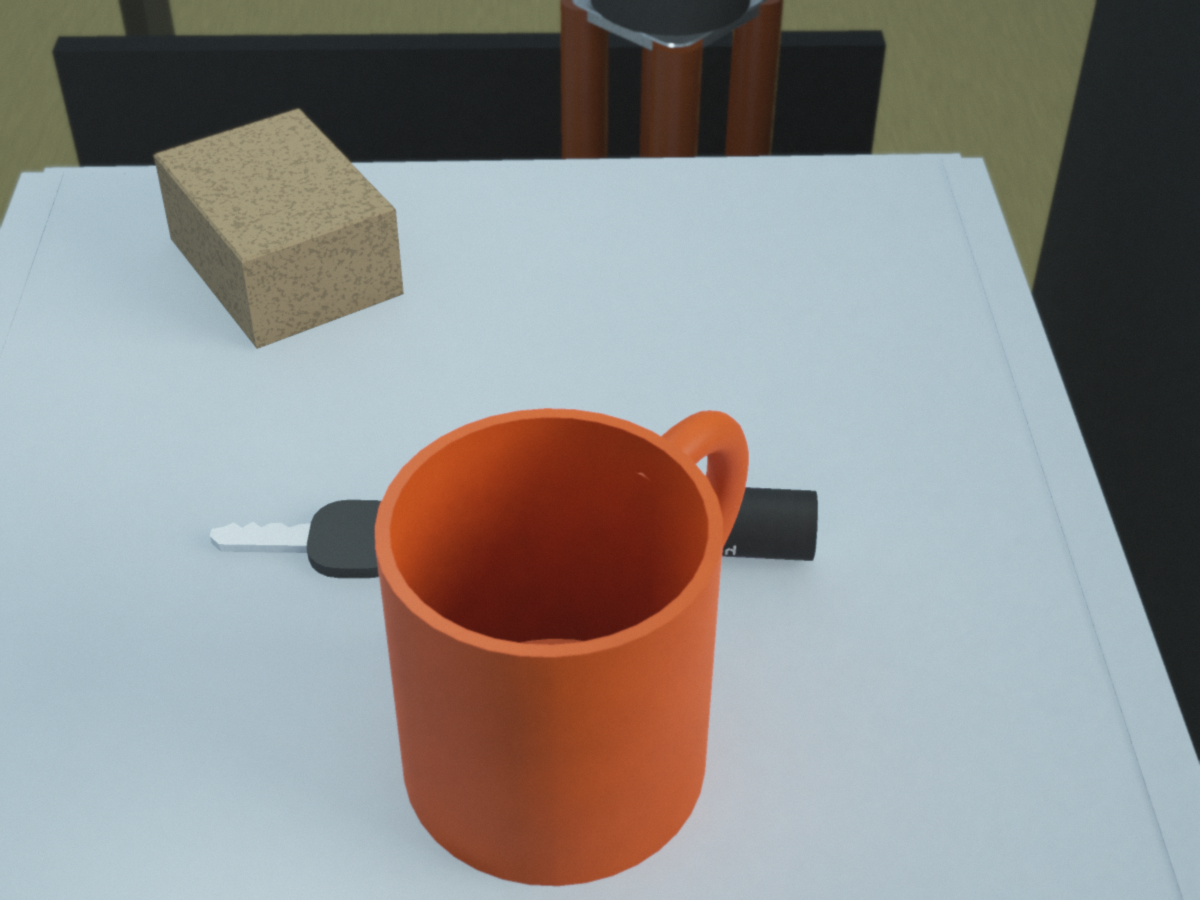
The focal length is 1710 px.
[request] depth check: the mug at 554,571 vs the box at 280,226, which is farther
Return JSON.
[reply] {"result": "box"}
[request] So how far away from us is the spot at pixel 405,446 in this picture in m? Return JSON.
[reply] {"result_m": 0.477}
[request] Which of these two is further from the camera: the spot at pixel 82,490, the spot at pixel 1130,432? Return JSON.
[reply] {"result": "spot at pixel 1130,432"}
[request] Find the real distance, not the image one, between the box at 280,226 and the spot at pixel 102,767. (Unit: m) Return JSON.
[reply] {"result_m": 0.172}
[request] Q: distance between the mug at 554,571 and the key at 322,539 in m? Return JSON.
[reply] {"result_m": 0.074}
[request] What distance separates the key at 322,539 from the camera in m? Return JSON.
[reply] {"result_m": 0.445}
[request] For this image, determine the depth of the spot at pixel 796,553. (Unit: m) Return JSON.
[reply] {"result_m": 0.436}
